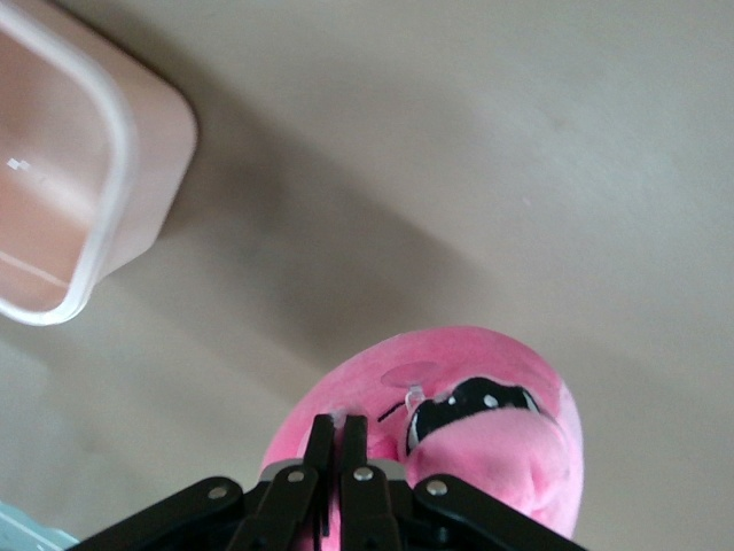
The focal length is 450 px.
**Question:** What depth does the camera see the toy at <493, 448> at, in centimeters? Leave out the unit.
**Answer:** 14.2

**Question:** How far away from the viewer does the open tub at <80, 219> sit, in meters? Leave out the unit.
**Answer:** 0.493

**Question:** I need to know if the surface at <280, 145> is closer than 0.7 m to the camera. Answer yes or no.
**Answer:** yes

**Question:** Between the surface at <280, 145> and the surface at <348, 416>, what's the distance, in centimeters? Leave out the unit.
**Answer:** 34.0

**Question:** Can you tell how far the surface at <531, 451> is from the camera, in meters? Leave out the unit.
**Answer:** 0.143

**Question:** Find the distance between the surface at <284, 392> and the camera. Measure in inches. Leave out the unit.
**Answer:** 21.2

